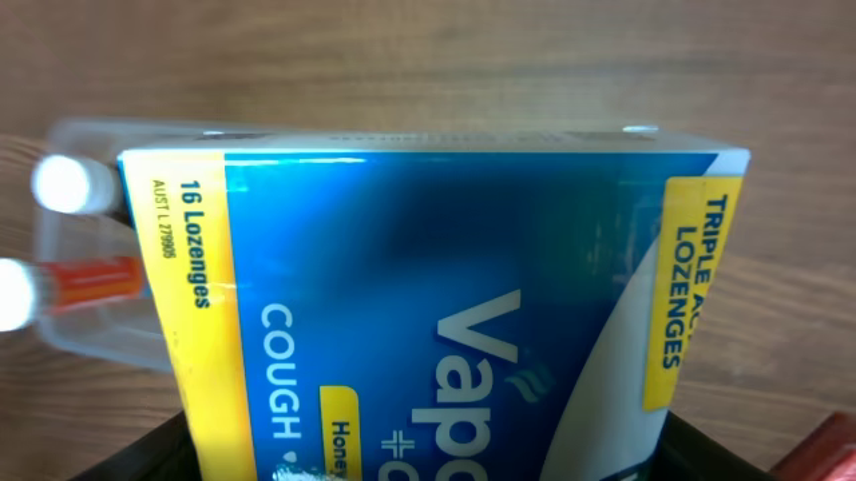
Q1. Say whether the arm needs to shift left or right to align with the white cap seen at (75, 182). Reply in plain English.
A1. Relative to the end effector, the white cap seen at (75, 182) falls on the left.

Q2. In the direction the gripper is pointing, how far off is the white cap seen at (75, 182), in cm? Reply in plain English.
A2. The white cap seen at (75, 182) lies ahead of the gripper tips, along the gripper axis, by 13.9 centimeters.

